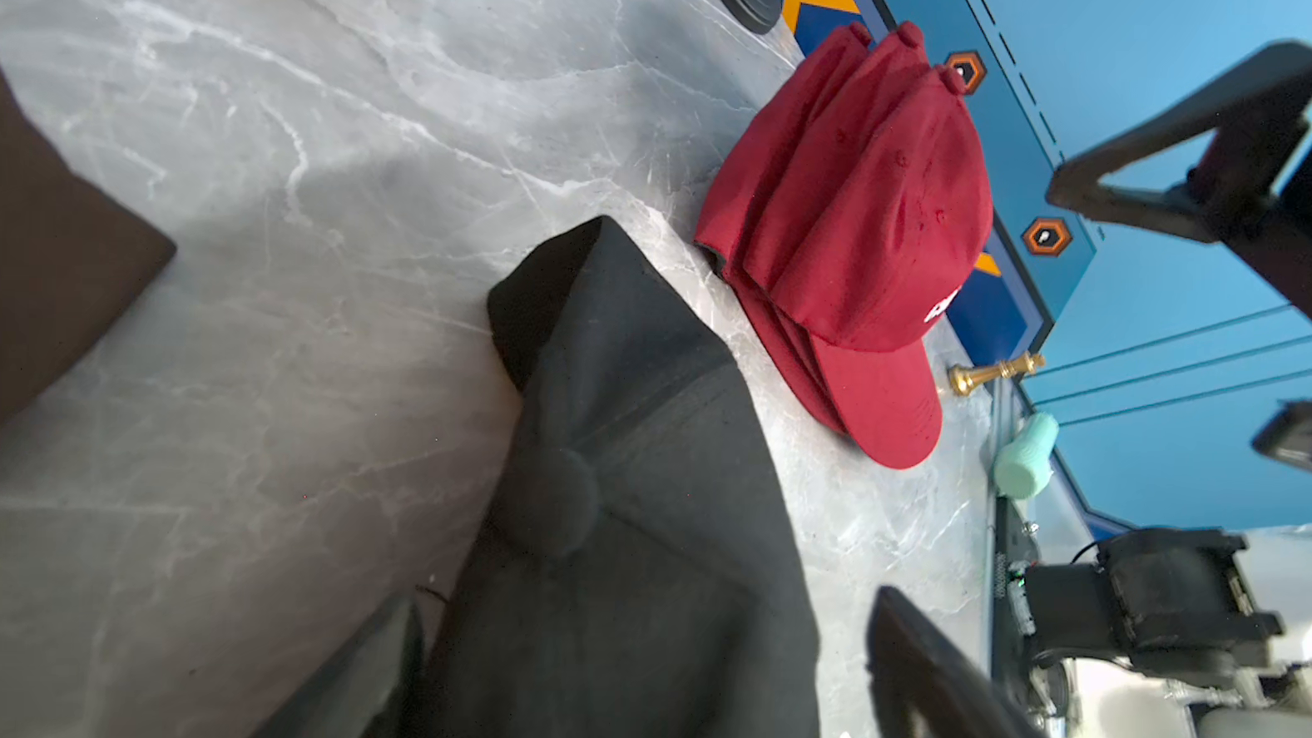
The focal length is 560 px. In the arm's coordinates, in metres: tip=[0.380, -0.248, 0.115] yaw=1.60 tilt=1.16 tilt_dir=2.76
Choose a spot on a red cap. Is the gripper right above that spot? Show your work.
Red cap: pixel (843, 225)
Where the gripper would land: (410, 634)
Error right in the image ≈ 0.160 m
Error up in the image ≈ 0.175 m
Image right, in the arm's axes = (cos(yaw), sin(yaw)) = (cos(1.60), sin(1.60)) = (-0.029, 1.000)
Image up, in the arm's axes = (-sin(yaw), cos(yaw)) = (-1.000, -0.029)
Move = error right * image right + error up * image up = 0.160 * (-0.029, 1.000) + 0.175 * (-1.000, -0.029) = (-0.180, 0.155) m
New position = tip + move = (0.380, -0.248) + (-0.180, 0.155) = (0.200, -0.093) m
Length of the move = sqrt((-0.180)^2 + 0.155^2) = 0.238 m
Lined up (within 0.02 m)? 0.238 >= 0.02, so no
